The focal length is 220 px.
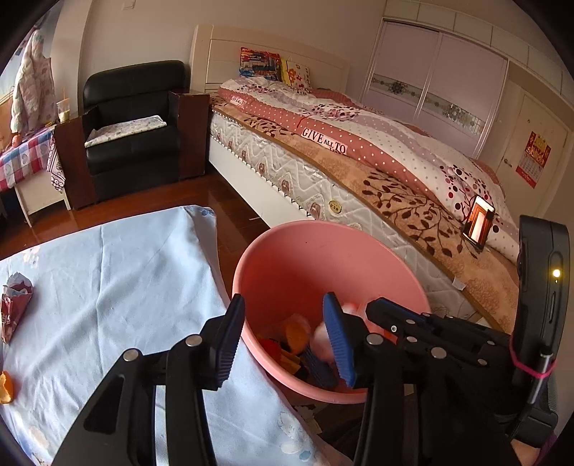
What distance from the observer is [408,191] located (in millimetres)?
506

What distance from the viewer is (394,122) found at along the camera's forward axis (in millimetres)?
615

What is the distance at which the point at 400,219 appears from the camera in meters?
0.452

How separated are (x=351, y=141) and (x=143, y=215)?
548mm

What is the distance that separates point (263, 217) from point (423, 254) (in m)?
0.676

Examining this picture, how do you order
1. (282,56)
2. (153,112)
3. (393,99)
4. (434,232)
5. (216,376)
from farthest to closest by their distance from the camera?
(393,99) > (282,56) > (153,112) > (434,232) > (216,376)

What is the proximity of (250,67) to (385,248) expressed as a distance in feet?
5.929

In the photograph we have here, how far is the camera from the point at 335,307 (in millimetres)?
105

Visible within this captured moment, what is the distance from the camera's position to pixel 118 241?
23.1cm

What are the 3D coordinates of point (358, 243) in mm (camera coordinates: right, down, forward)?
(102, 0, 300)

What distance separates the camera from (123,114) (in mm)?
989

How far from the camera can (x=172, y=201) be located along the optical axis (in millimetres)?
1085

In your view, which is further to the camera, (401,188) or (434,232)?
(401,188)

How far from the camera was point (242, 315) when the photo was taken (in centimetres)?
10.8

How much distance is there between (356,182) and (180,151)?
1043 mm

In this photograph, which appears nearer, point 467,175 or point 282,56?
point 467,175

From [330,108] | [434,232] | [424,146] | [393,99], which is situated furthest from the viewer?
[393,99]

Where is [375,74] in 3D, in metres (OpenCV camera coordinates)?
(1.218, -2.311, 2.165)

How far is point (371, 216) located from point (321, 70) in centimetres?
216.0

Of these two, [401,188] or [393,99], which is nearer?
[401,188]

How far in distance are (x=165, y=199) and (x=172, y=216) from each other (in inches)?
38.51

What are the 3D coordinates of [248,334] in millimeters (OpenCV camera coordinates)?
(-29, 70, 159)

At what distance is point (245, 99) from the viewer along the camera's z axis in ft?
2.960
